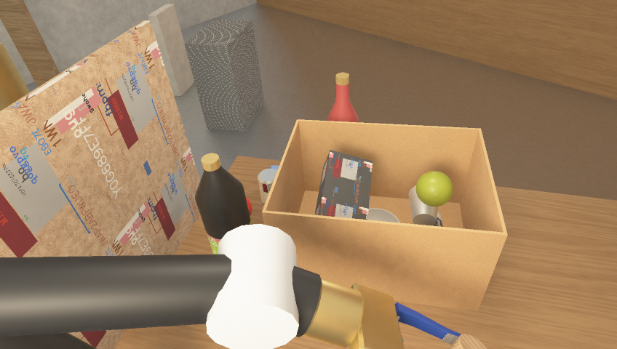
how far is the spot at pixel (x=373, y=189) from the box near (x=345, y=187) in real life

The distance is about 0.23 meters.

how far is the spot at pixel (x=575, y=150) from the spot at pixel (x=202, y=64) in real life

The distance is about 2.08 meters.

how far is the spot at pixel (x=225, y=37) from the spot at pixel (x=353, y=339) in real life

The distance is about 2.03 meters.

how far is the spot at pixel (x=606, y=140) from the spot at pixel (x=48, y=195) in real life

The distance is about 2.57 meters.

